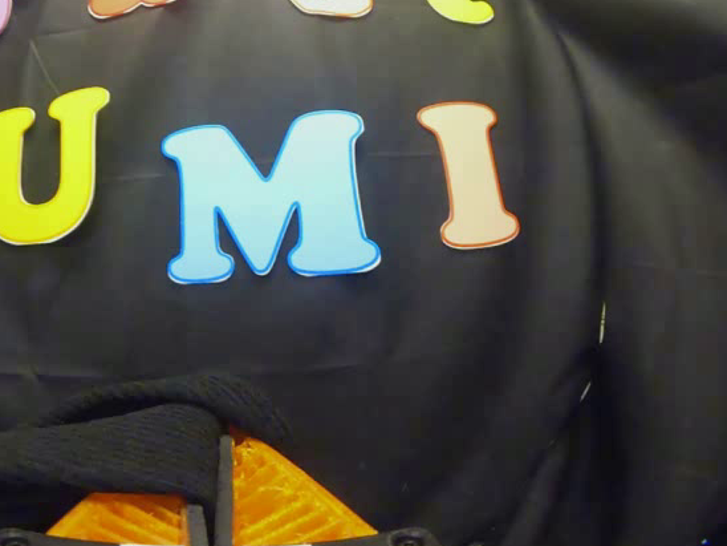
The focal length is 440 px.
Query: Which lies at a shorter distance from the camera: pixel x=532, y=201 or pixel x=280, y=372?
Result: Pixel x=280, y=372.
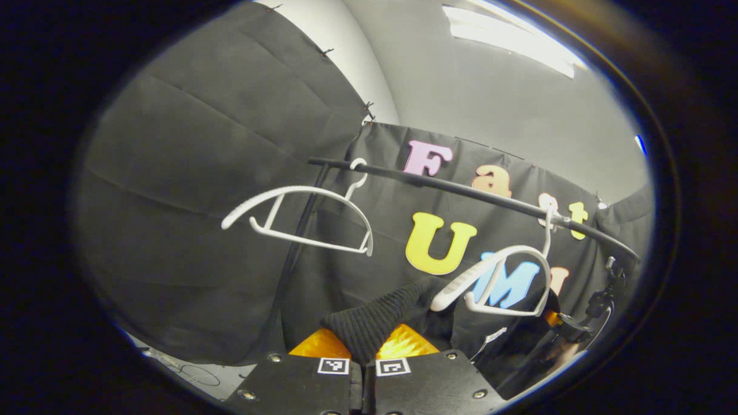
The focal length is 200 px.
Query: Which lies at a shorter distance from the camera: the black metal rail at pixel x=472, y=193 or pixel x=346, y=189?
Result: The black metal rail at pixel x=472, y=193.
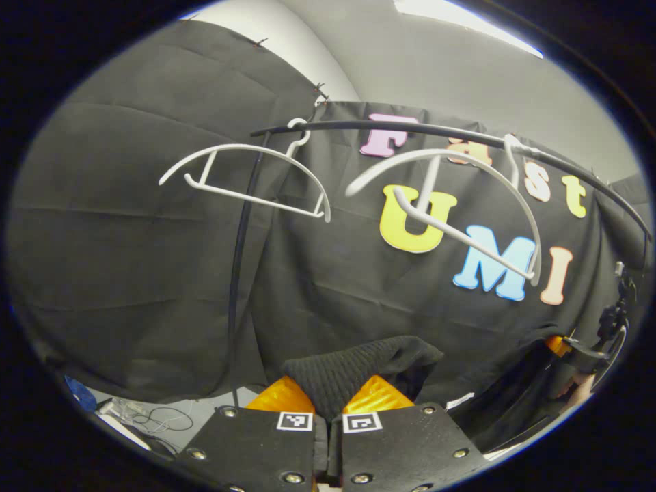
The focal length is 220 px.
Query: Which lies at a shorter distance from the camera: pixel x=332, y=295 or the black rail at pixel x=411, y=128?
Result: The black rail at pixel x=411, y=128.
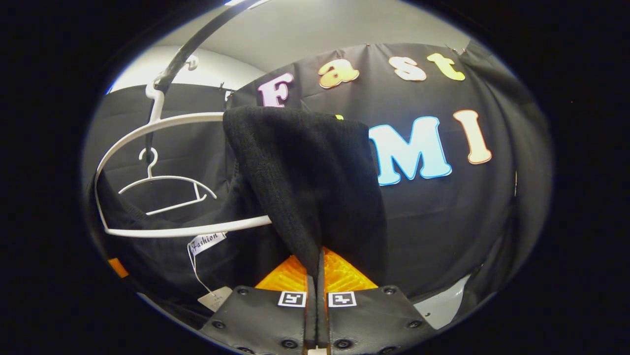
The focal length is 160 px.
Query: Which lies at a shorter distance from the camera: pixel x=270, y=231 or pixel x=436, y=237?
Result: Pixel x=270, y=231.
